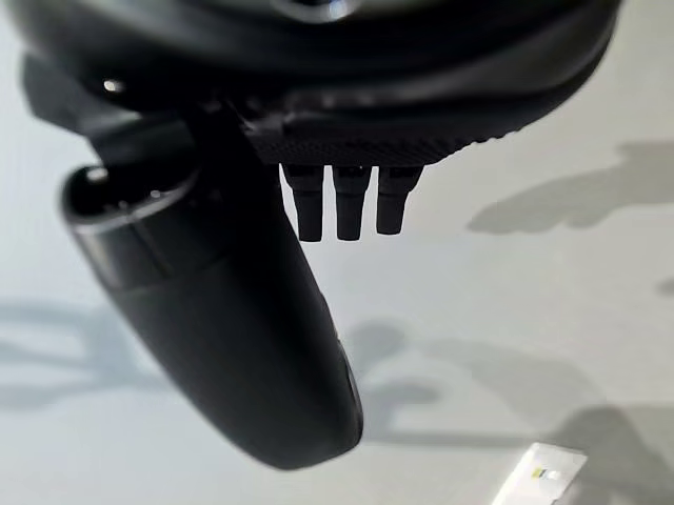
**Question:** Tell me the distance from the camera to point (314, 178).
1) 5.8 in
2) 10.2 in
**Answer:** 1

**Question:** I want to know how far point (408, 452) is from the camera.
1) 34.6 in
2) 74.4 in
3) 16.1 in
**Answer:** 3

**Question:** Point (228, 60) — depth?
1) 1.6 in
2) 2.5 in
**Answer:** 1

**Question:** Please determine how far apart point (228, 60) and point (573, 446) are.
1) 4.9 in
2) 13.1 in
3) 21.5 in
4) 8.0 in
**Answer:** 3

